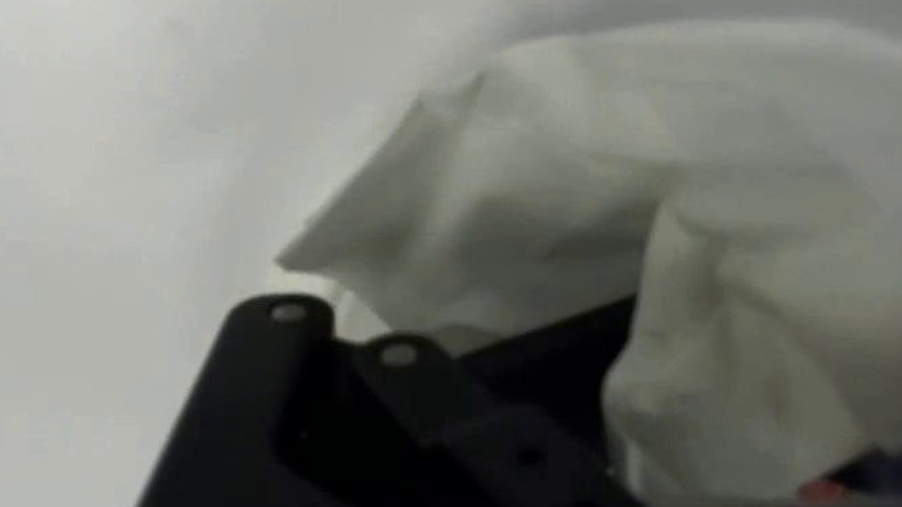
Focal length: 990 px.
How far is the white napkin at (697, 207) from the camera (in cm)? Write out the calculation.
Actual size: about 6.4 cm
Edge pixels: (629, 30), (804, 482)
Apparent size = sqrt((804 - 629)^2 + (482 - 30)^2) = 485 px
Distance = focal length * actual size / apparent size = 990 * 6.4 / 485 = 13.1 cm
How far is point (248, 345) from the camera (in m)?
0.118
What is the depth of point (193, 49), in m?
0.153
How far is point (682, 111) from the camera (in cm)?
13.9
